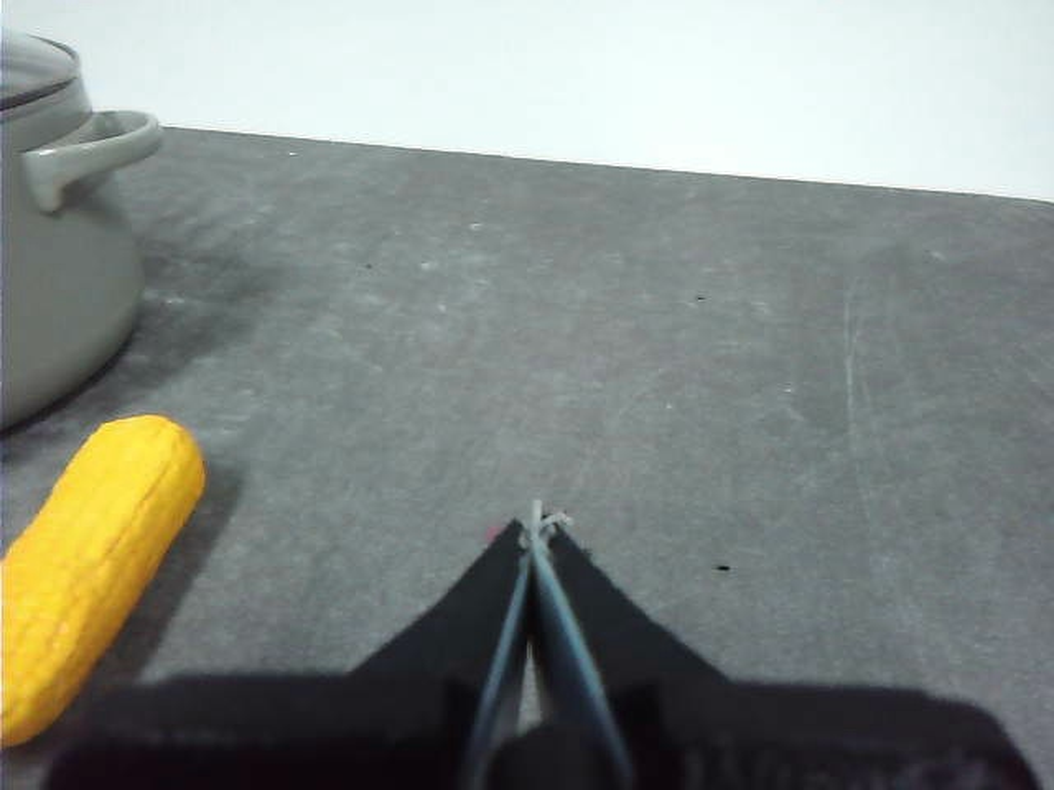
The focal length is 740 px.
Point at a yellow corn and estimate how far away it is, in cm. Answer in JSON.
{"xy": [78, 568], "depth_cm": 23.0}
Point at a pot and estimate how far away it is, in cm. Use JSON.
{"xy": [71, 287], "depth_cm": 32.1}
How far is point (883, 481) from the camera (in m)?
0.336
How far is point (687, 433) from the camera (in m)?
0.359
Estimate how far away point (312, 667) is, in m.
0.242
